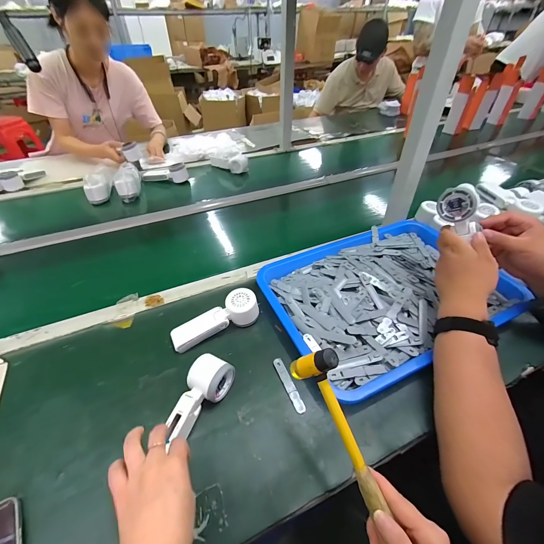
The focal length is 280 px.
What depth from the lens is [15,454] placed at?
390 mm

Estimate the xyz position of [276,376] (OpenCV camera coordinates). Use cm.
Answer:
(0.7, 17.4, 46.8)

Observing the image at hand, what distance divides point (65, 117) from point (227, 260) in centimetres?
111.9

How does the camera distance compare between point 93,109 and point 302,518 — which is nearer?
point 302,518

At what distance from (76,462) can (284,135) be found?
4.034 feet

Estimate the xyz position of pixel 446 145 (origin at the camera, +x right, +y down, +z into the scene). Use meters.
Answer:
(0.917, -0.666, 1.474)

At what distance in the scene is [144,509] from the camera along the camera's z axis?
9.81 inches

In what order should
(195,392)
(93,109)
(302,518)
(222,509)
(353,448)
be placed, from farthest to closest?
1. (93,109)
2. (302,518)
3. (195,392)
4. (222,509)
5. (353,448)

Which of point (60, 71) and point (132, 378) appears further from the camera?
point (60, 71)

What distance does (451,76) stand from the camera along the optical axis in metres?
0.529

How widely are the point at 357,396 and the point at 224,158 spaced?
3.181 feet

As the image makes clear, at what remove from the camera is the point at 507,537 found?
0.952ft

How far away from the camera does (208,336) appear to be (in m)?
0.515

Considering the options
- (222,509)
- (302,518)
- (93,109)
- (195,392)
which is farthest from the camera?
(93,109)

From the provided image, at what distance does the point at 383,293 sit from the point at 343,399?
231 mm

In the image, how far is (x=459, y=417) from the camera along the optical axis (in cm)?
36.3

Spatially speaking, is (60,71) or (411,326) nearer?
(411,326)

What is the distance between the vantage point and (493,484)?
1.044 ft

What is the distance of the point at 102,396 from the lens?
1.462 ft

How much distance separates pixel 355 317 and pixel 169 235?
1389 mm

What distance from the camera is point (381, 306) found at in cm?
52.9

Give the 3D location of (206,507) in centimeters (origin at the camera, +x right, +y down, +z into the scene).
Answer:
(-8.2, 29.2, 34.8)

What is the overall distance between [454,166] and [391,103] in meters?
0.584
